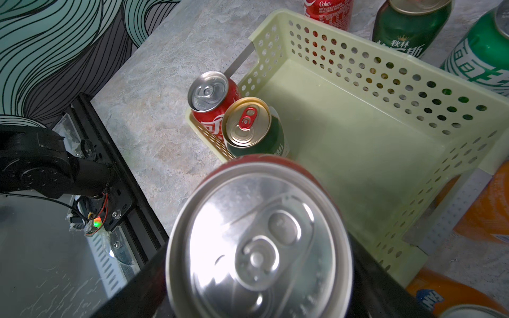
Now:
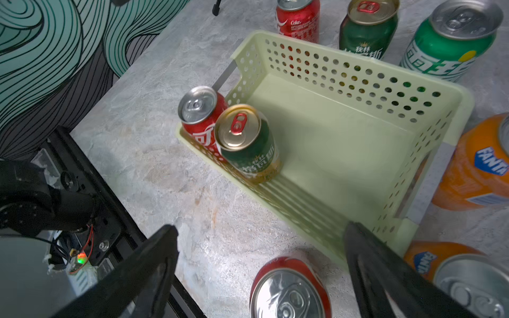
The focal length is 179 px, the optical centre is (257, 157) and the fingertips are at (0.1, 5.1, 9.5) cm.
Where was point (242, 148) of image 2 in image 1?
[249, 146]
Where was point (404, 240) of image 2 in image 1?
[409, 270]
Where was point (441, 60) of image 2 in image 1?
[496, 68]
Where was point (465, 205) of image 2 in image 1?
[488, 238]
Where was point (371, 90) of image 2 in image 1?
[401, 92]
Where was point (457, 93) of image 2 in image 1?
[507, 111]
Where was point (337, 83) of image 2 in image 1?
[364, 79]
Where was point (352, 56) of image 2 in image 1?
[386, 50]
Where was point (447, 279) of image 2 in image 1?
out of view
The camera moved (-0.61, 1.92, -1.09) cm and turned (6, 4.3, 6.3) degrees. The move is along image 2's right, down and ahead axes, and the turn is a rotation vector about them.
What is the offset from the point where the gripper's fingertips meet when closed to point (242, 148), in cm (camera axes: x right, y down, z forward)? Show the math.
Match in image 1: (249, 146)
Lens distortion: small
Without the rotation = (249, 146) rotated by (-6, -4.3, -6.3) degrees = (235, 166)
Parallax in y = 166 - 148 = 18 px
Pixels from centre = 166 - 157 = 9 px
Depth = (focal length * move down - pixels from centre * move ahead) / parallax = (179 * 1.92 - 9 * (-1.09)) / 18 = (343.68 - (-9.81)) / 18 = 353.49 / 18 = 19.6 cm
Right of the camera: about -1.6 cm
Down from the camera: about -0.8 cm
Offset = (right, down, depth) - fingertips = (-1.6, -0.8, 19.6) - (0.1, 5.1, 9.5) = (-1.7, -5.9, 10.1) cm
If I closed now, would that point be between the fingertips? no
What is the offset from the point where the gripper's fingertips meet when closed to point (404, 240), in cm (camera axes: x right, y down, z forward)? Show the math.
Match in image 1: (409, 270)
Lens distortion: small
Without the rotation = (409, 270) rotated by (-6, -4.3, -6.3) degrees = (409, 272)
Parallax in y = 272 - 240 = 32 px
Pixels from centre = 272 - 157 = 115 px
Depth = (focal length * move down - pixels from centre * move ahead) / parallax = (179 * 1.92 - 115 * (-1.09)) / 32 = (343.68 - (-125.35)) / 32 = 469.03 / 32 = 14.7 cm
Right of the camera: about 12.0 cm
Down from the camera: about 6.4 cm
Offset = (right, down, depth) - fingertips = (12.0, 6.4, 14.7) - (0.1, 5.1, 9.5) = (11.9, 1.3, 5.2) cm
If I closed now, would that point be between the fingertips? no
